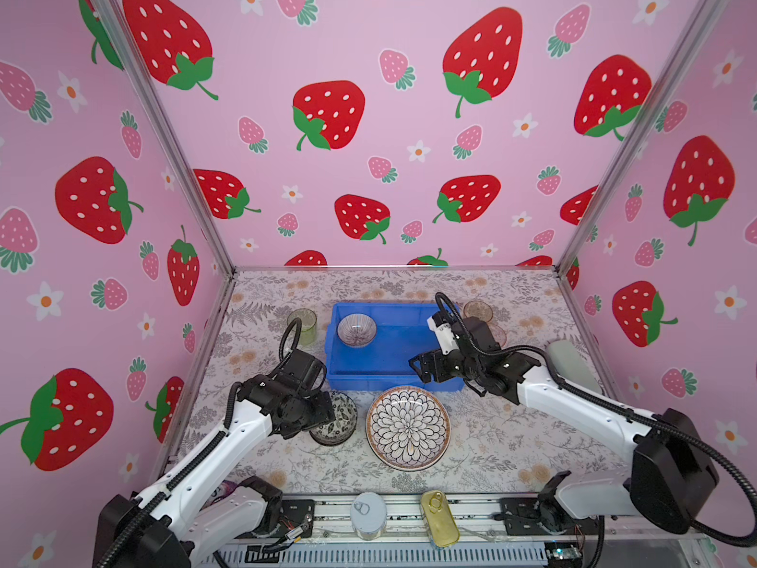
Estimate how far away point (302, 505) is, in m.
0.766
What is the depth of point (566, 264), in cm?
124.2
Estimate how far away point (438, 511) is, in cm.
72.4
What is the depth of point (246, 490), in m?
0.645
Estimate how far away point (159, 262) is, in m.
0.892
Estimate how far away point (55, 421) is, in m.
0.606
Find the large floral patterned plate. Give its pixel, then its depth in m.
(408, 428), 0.866 m
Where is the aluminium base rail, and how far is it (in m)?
(301, 533), 0.729 m
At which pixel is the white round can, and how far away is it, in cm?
(368, 509), 71.7 cm
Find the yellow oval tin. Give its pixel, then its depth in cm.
(443, 523), 71.1 cm
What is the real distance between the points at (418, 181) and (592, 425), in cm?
76.8
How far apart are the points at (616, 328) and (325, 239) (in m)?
0.919
